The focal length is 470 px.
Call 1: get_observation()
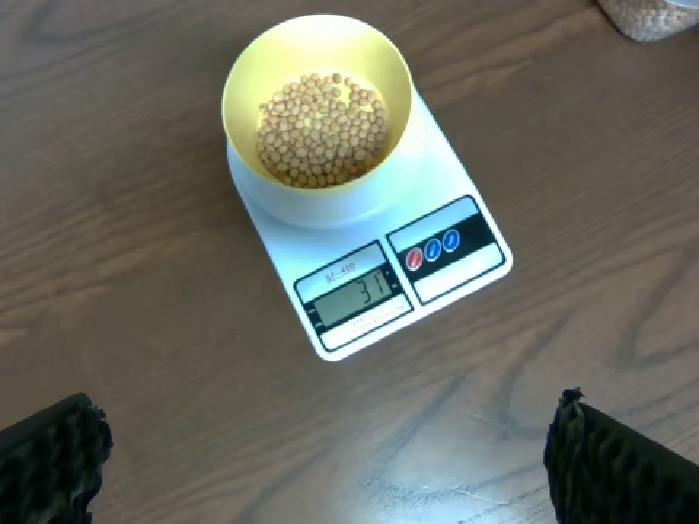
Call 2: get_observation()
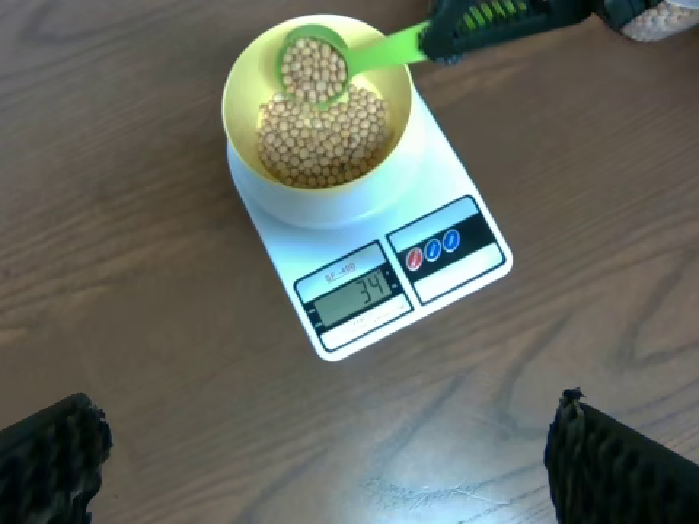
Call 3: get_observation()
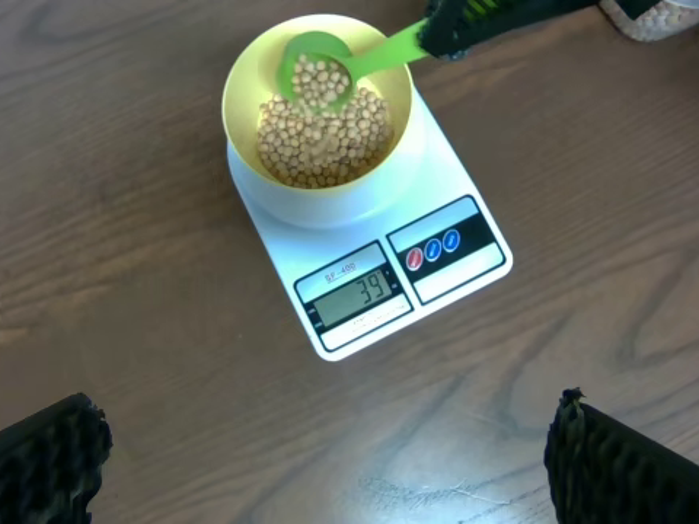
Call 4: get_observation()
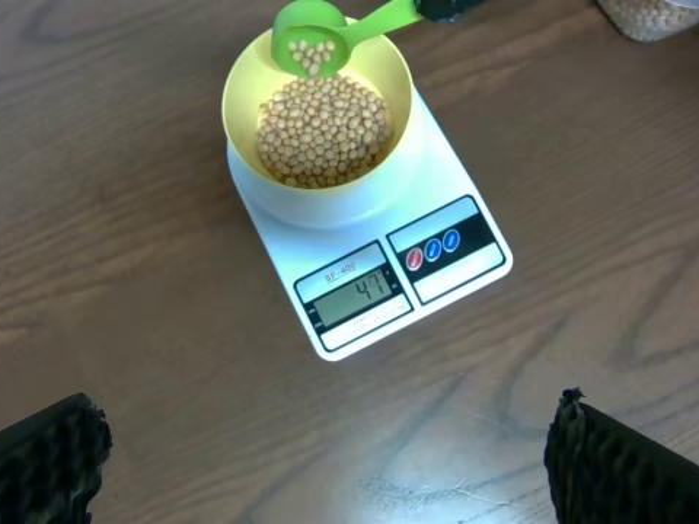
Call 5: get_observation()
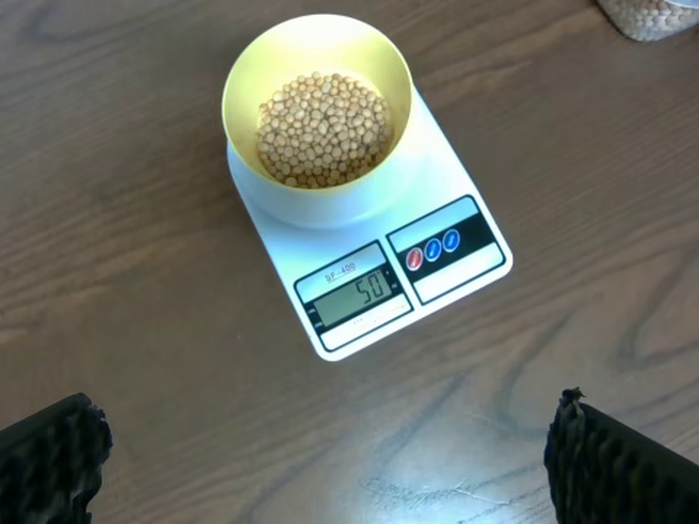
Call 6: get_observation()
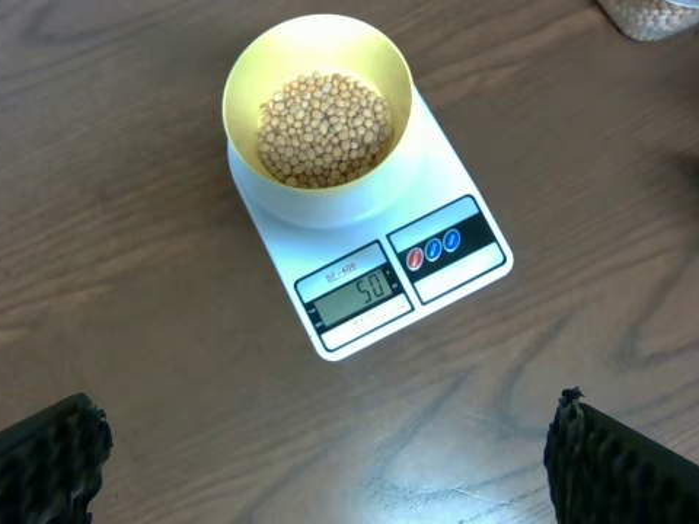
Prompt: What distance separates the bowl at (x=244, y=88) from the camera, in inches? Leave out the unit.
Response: 12.1

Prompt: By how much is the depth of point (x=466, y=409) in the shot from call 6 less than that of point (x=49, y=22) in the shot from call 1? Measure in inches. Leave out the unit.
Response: 3.3

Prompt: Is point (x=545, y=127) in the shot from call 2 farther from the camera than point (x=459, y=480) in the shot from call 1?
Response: Yes

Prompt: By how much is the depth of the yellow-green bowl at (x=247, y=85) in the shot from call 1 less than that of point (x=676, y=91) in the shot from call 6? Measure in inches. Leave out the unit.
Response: 2.2

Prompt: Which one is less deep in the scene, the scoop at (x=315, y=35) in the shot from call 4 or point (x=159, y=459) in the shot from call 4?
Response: scoop at (x=315, y=35) in the shot from call 4

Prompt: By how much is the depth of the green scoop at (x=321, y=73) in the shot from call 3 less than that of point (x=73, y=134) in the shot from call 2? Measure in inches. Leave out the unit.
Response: 4.5

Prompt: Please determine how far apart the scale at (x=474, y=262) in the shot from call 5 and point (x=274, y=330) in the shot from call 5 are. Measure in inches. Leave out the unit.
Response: 5.9

